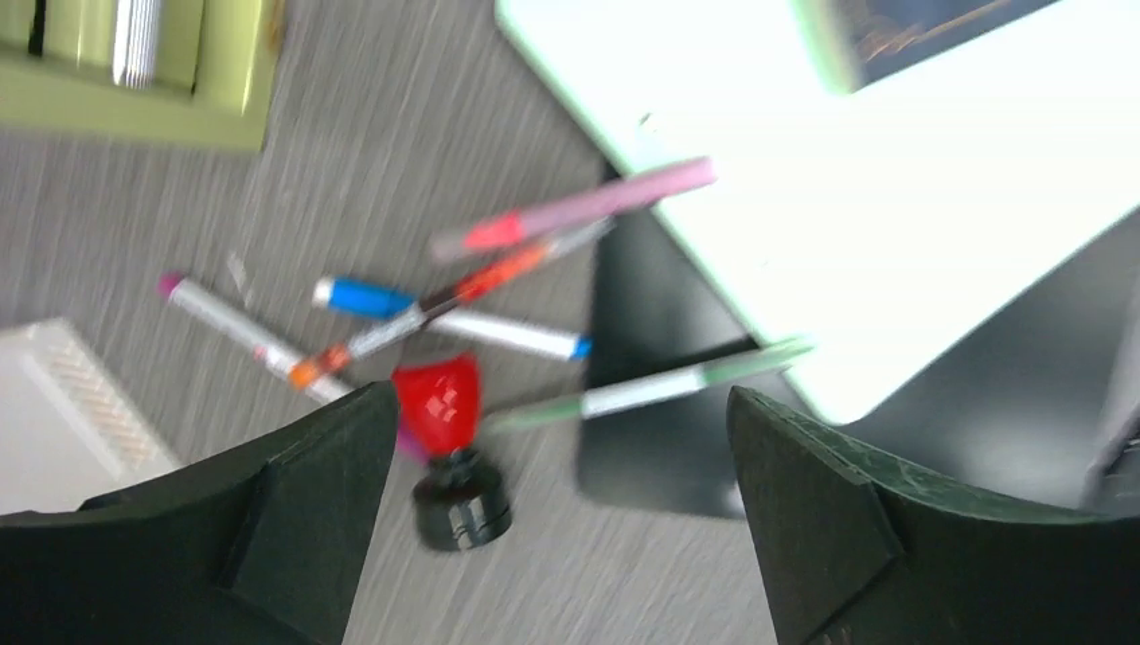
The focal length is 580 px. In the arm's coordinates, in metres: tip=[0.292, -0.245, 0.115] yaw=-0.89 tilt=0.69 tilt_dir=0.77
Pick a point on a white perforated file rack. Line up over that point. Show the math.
White perforated file rack: at (81, 446)
Where the gripper would land: (577, 324)
Error right in the picture ≈ -0.201 m
Error up in the picture ≈ -0.047 m
Picture right, in the arm's axes = (cos(yaw), sin(yaw)) = (cos(-0.89), sin(-0.89)) = (0.629, -0.777)
Picture up, in the arm's axes = (-sin(yaw), cos(yaw)) = (0.777, 0.629)
Move = error right · picture right + error up · picture up = -0.201 · (0.629, -0.777) + (-0.047) · (0.777, 0.629) = (-0.163, 0.127) m
New position = tip + move = (0.292, -0.245) + (-0.163, 0.127) = (0.129, -0.118) m
Length of the move = √((-0.163)² + 0.127²) = 0.207 m
Lined up before moving (within 0.02 m)? 0.207 ≥ 0.02, so no
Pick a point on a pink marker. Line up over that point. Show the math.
Pink marker: at (627, 194)
Where the gripper would land: (577, 324)
Error right in the picture ≈ 0.020 m
Error up in the picture ≈ 0.053 m
Picture right, in the arm's axes = (cos(yaw), sin(yaw)) = (cos(-0.89), sin(-0.89)) = (0.629, -0.777)
Picture up, in the arm's axes = (-sin(yaw), cos(yaw)) = (0.777, 0.629)
Move = error right · picture right + error up · picture up = 0.020 · (0.629, -0.777) + 0.053 · (0.777, 0.629) = (0.054, 0.018) m
New position = tip + move = (0.292, -0.245) + (0.054, 0.018) = (0.346, -0.227) m
Length of the move = √(0.054² + 0.018²) = 0.057 m
Lined up before moving (within 0.02 m)? 0.057 ≥ 0.02, so no
